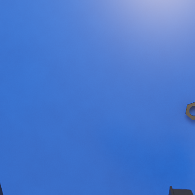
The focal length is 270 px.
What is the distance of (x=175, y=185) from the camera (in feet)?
0.546

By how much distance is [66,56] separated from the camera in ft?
0.613

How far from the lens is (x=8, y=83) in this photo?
7.89 inches

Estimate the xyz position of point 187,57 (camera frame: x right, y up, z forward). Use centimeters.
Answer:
(5.5, 2.5, 16.3)

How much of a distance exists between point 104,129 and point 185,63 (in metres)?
0.067

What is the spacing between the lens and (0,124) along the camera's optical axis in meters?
0.203

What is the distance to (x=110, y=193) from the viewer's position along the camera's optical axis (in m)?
0.179

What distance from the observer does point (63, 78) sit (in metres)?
0.188

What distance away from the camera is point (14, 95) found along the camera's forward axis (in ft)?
0.654

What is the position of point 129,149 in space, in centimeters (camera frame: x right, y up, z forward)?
(2.1, -3.4, 17.5)

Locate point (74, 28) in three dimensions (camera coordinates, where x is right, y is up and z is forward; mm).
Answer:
(-15, 47, 185)

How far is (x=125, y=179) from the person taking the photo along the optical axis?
0.577 feet

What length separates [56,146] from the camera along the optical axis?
190 millimetres
